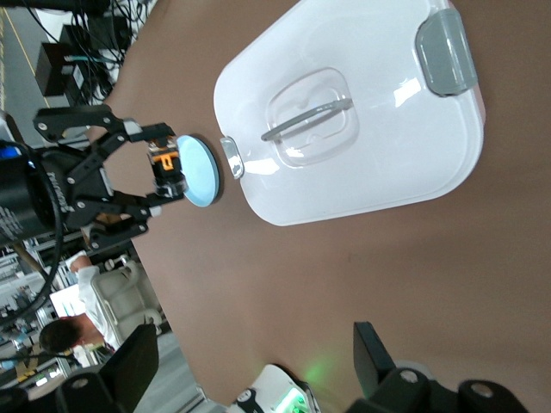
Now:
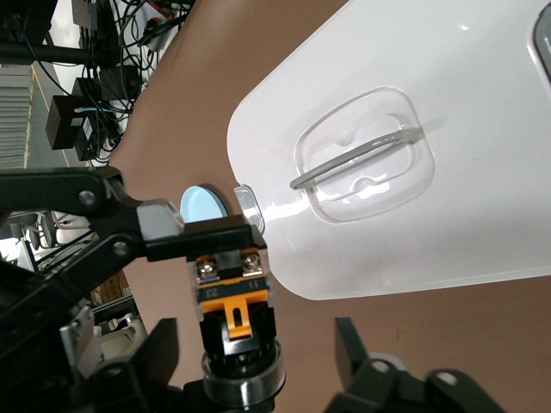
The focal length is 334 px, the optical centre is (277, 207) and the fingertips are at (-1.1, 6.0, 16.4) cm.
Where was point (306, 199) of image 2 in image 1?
[274, 148]
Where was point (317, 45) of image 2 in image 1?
[283, 28]
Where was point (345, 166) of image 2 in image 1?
[301, 124]
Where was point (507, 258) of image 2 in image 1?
[401, 190]
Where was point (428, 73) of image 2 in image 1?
[356, 60]
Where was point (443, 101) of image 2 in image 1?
[365, 81]
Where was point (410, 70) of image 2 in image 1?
[345, 56]
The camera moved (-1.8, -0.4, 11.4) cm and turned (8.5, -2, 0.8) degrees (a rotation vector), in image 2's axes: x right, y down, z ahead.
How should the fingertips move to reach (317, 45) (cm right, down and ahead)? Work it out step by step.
Match in image 1: (283, 28)
Lens distortion: small
Corrected for the turn = (283, 28) rotated by (-8.5, 2, -0.8) degrees = (292, 87)
Shift in y = 87 - 45 = 42 px
Pixels from centre = 87 - 207 = -120 px
Depth = (focal length × move down - pixels from centre × move ahead) / shift = (334 × (-0.4) - (-120) × 11.4) / 42 = (-133.6 - (-1368)) / 42 = 1234.4 / 42 = 29.4 cm
Right of the camera ≈ 3.5 cm
Down from the camera ≈ -14.5 cm
From the fingertips = (right, down, depth) - fingertips = (3.5, -14.5, 29.4) - (-1.1, 6.0, 16.4) = (4.6, -20.5, 13.0) cm
Between the fingers? no
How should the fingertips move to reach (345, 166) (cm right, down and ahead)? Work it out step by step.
Match in image 1: (301, 124)
Lens distortion: small
Corrected for the turn = (301, 124) rotated by (-8.5, 2, -0.8) degrees = (311, 175)
Shift in x = 311 - 345 = -34 px
Pixels from centre = 311 - 277 = 34 px
Depth = (focal length × move right - pixels from centre × move ahead) / shift = (334 × (-1.8) - 34 × 11.4) / (-34) = (-601.2 - 387.6) / (-34) = -988.8 / (-34) = 29.1 cm
Right of the camera = (x - centre x) × depth / focal length = (345 - 277) × 29.1 / 334 = 5.9 cm
Down from the camera = (y - centre y) × depth / focal length = (166 - 207) × 29.1 / 334 = -3.6 cm
From the fingertips = (right, down, depth) - fingertips = (5.9, -3.6, 29.1) - (-1.1, 6.0, 16.4) = (7.0, -9.6, 12.7) cm
Between the fingers? no
